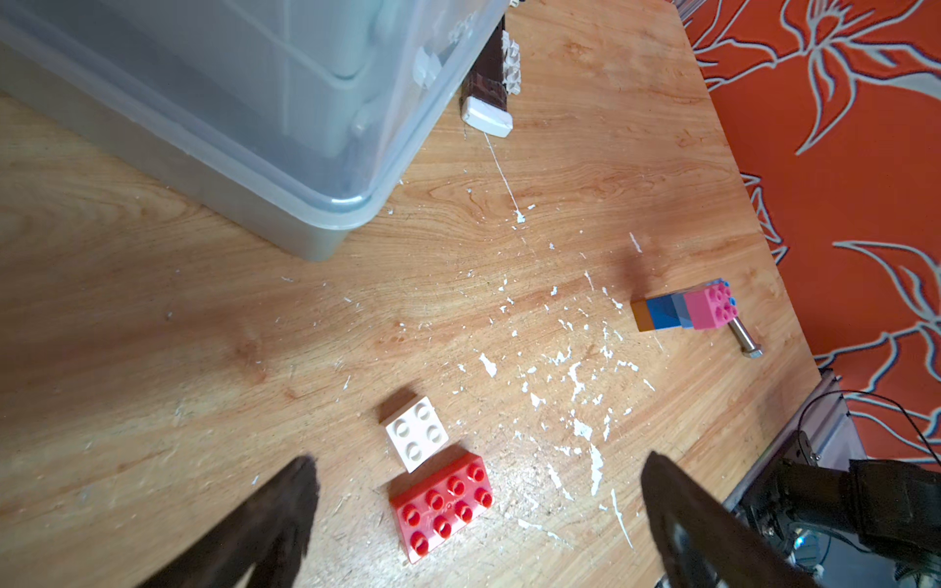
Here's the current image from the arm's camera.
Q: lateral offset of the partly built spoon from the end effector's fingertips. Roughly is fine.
Right 19 cm
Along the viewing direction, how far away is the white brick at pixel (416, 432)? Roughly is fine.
22 cm
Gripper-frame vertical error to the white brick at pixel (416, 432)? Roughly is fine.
Down 9 cm
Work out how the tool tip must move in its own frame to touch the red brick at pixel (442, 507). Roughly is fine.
Left 2 cm / down 13 cm / forward 7 cm
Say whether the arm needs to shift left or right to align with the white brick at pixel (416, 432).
Left
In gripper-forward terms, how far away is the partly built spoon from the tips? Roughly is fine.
20 cm
